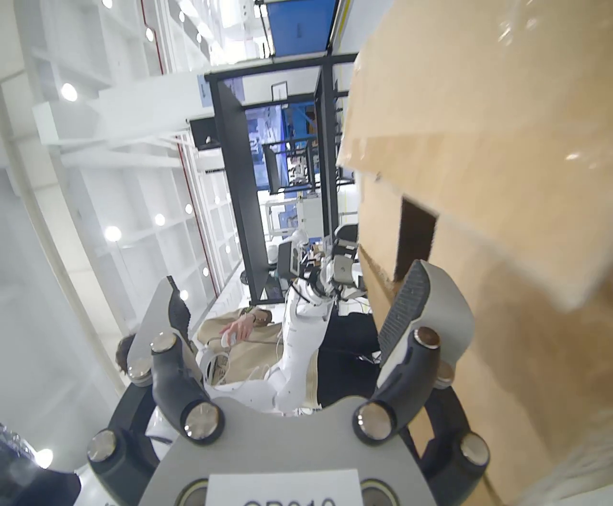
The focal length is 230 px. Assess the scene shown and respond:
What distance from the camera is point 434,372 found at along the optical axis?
68 mm

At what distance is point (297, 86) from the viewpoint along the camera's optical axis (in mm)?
3601

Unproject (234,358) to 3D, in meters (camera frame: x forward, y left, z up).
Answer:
(0.788, 0.209, -0.367)

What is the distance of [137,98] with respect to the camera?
3.568m

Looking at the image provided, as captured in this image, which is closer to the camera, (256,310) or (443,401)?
(443,401)

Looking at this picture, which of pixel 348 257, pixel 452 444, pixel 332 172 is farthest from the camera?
pixel 332 172

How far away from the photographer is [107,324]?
3200mm

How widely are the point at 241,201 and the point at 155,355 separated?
30.16 inches

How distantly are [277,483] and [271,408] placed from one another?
63.7 centimetres

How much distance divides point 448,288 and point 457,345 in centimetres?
1.9

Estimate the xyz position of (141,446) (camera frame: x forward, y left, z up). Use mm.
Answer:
(66, 46, -58)

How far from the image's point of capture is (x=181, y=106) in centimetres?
367.3

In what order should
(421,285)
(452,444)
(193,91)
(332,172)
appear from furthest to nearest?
(193,91) → (332,172) → (421,285) → (452,444)

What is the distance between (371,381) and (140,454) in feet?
2.910

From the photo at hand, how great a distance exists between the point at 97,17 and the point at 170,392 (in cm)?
604.5

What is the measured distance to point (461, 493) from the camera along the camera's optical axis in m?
0.053

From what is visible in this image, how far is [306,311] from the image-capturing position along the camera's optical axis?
1.751 ft

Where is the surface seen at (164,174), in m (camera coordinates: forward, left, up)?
(4.886, 2.816, 1.614)

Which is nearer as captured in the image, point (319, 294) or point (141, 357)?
point (141, 357)

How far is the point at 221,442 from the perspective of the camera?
0.175 ft

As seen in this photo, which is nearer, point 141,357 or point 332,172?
point 141,357

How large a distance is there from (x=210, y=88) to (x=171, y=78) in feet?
13.092

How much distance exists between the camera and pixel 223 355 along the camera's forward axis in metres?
0.810
